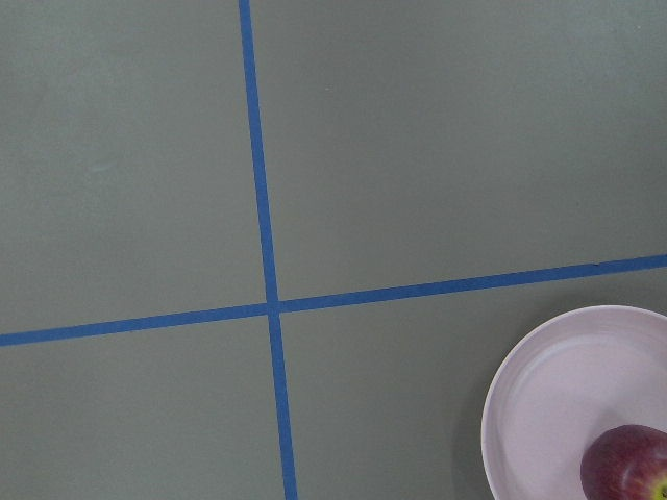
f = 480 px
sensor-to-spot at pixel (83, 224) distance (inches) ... 16.7
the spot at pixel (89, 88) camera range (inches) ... 17.4
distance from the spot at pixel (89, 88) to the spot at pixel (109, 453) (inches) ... 12.7
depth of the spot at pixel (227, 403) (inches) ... 15.7
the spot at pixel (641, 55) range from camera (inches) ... 16.4
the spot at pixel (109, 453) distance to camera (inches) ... 15.7
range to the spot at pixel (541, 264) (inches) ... 15.7
